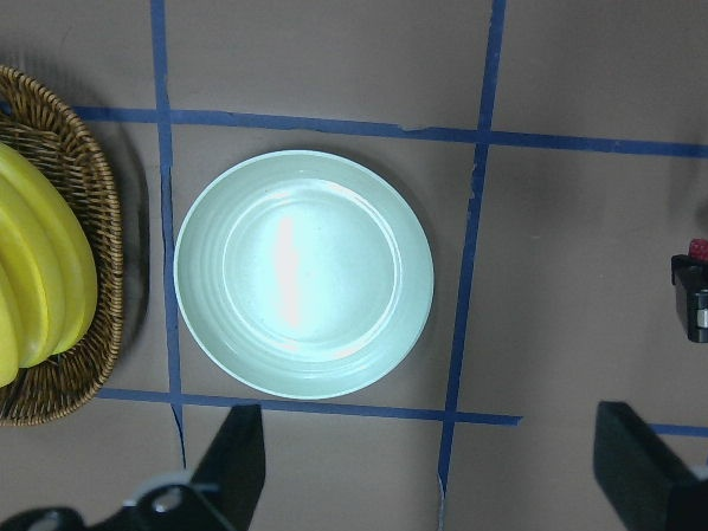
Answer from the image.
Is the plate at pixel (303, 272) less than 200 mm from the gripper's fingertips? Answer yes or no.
no
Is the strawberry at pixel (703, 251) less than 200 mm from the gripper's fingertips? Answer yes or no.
no
